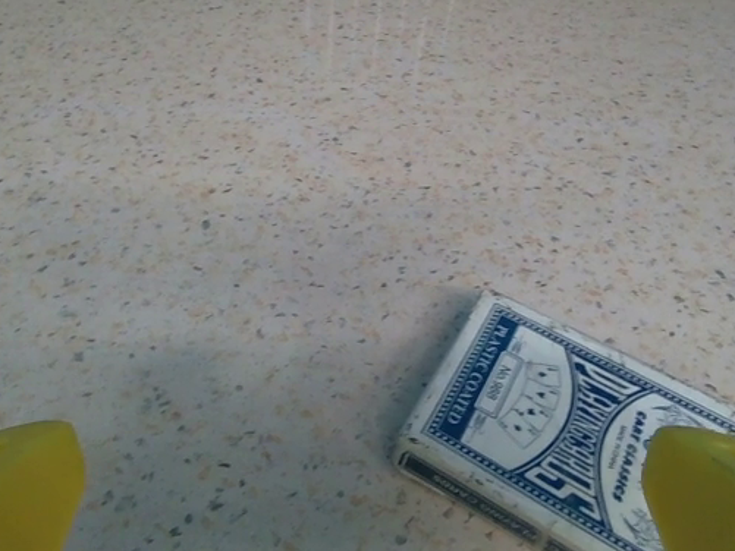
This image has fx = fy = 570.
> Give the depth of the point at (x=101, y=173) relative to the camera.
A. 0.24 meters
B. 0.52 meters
A
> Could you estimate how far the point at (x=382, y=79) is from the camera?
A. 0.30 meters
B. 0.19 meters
A
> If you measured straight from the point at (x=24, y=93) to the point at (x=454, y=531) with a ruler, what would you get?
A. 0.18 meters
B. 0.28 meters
B
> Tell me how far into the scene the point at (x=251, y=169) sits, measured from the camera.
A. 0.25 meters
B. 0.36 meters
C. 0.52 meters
A
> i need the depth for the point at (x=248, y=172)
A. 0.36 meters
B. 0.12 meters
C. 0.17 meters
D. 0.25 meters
D
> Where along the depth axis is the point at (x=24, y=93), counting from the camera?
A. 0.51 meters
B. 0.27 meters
B
